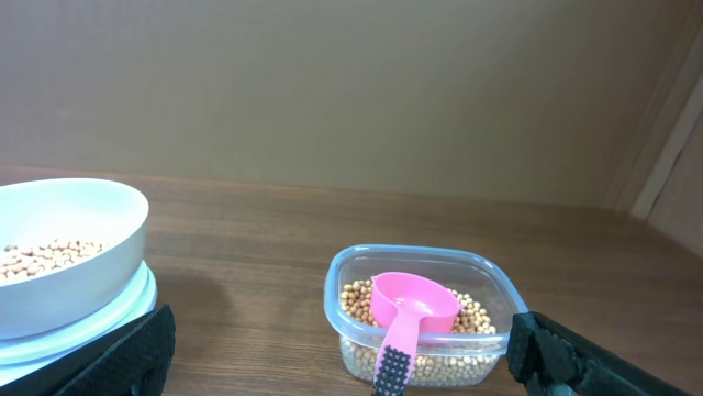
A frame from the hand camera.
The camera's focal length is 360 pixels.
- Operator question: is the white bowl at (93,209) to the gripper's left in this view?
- yes
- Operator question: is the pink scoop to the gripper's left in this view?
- no
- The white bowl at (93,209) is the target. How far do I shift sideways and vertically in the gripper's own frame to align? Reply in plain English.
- Shift 25.6 centimeters to the left and 8.6 centimeters down.
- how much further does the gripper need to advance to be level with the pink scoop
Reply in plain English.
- The pink scoop is 19.3 centimeters ahead.
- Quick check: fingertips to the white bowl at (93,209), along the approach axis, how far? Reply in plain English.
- About 24.2 centimeters, forward only.
